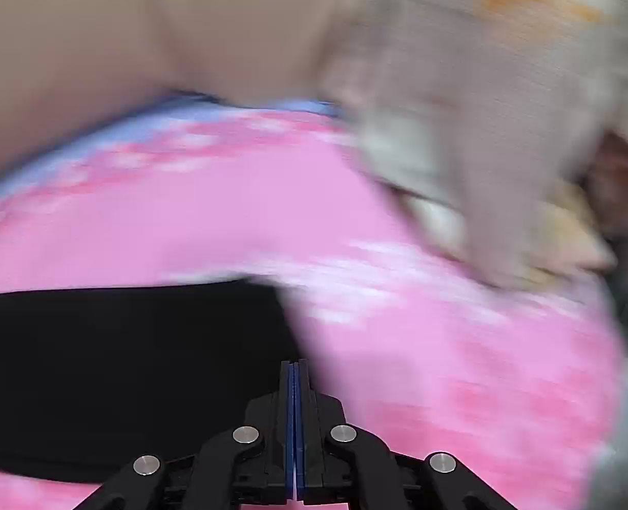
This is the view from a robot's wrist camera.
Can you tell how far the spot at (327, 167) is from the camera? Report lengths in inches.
Somewhere near 12.4 in.

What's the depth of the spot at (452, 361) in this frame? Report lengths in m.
Depth: 0.178 m.

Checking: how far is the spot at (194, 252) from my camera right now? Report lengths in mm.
Maybe 233 mm.

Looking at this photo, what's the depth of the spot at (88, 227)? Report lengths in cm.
25.2 cm, roughly.

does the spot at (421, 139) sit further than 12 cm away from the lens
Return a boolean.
True

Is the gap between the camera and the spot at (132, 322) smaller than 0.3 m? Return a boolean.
True

